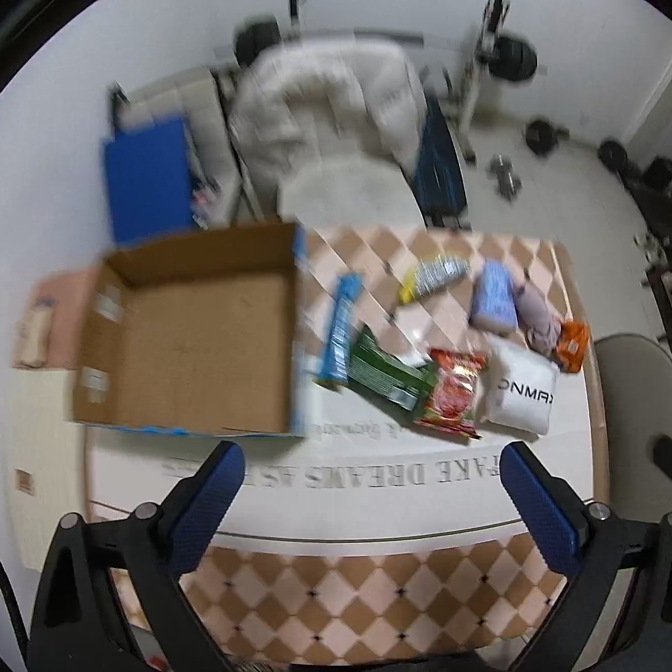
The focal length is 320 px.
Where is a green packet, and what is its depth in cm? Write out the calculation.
Pixel: (400, 383)
Edge pixels: (351, 348), (426, 396)
Size in pixels = sqrt((426 - 351)^2 + (396 - 348)^2) = 89 px
Real size: about 11.1 cm
Depth = focal length * real size / size in pixels = 320 * 11.1 / 89 = 39.9 cm
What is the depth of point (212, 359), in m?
0.407
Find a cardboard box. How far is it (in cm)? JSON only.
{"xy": [191, 339], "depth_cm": 41.4}
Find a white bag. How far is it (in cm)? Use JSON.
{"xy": [521, 376], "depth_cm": 37.1}
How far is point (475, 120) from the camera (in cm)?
171.8
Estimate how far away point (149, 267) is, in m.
0.392
